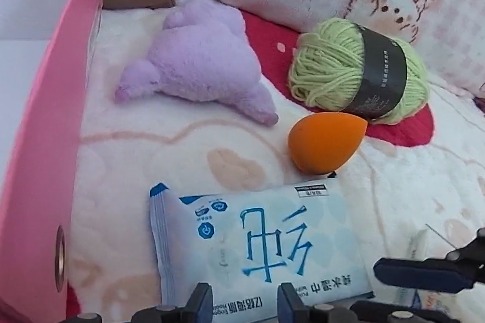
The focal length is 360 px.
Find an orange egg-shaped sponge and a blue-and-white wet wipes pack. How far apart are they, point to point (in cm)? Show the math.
Orange egg-shaped sponge: pixel (322, 141), depth: about 21.2 cm
Blue-and-white wet wipes pack: pixel (244, 244), depth: about 18.0 cm
Difference in the image plane: about 7.5 cm
Depth difference = 21.2 - 18.0 = 3.2 cm
Straight-line distance = sqrt(difference in the image plane^2 + depth difference^2) = sqrt(7.5^2 + 3.2^2) = 8.2 cm
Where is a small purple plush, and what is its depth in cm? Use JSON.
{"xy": [201, 57], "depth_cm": 21.0}
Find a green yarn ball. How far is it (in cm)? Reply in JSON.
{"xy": [325, 74], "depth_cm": 24.3}
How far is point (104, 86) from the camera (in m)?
0.21
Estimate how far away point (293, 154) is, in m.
0.23
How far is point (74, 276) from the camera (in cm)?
16.3
